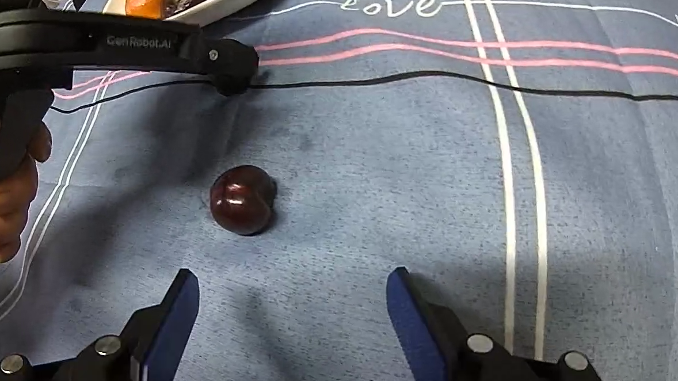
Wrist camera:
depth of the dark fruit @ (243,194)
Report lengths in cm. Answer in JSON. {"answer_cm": 15.3}
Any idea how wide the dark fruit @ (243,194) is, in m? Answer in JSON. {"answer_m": 0.029}
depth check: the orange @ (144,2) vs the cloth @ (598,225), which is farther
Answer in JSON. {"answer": "orange"}
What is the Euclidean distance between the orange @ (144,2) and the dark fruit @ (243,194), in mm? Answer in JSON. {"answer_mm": 236}
